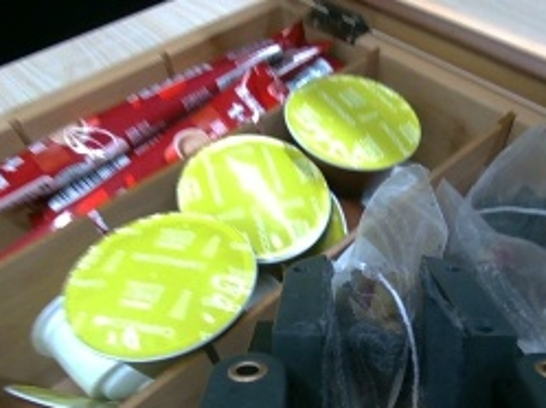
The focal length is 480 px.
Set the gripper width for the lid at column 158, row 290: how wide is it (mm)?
Approx. 51 mm
